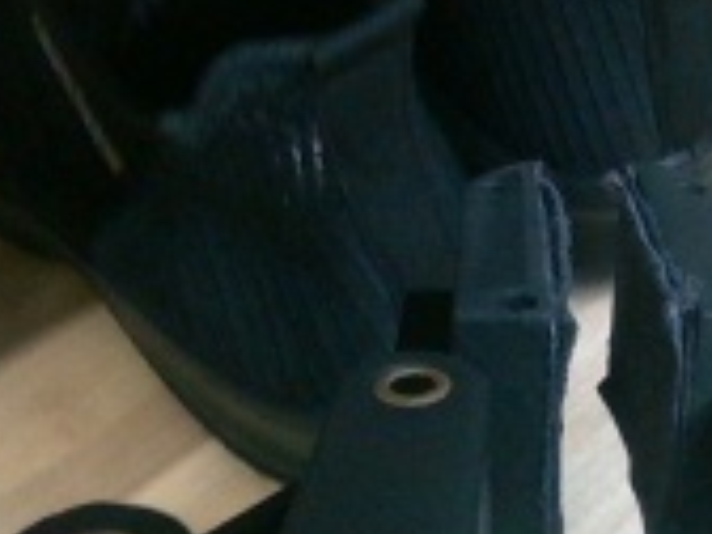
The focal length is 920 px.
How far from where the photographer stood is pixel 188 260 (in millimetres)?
193

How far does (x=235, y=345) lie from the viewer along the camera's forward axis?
19.6 centimetres

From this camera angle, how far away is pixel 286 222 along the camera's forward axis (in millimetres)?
180

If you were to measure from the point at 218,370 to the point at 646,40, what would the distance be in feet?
0.38

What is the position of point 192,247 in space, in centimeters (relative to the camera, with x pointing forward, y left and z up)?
(19.1, 3.2, 0.4)

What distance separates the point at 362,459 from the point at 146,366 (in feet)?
0.68

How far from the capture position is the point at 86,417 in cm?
25.6

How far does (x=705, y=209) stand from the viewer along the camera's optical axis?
0.299 feet

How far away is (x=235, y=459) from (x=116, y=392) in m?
0.04

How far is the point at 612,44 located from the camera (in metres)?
0.19

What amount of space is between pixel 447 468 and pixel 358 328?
4.85 inches

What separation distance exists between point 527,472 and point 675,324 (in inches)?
0.76

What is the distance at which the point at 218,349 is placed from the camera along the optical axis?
19.8 cm

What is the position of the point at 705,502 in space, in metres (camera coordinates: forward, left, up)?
(0.076, -0.030, -0.020)

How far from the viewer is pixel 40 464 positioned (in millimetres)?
251

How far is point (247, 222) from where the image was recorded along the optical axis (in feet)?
0.60

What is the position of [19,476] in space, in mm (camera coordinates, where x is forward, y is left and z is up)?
(250, 83, -52)
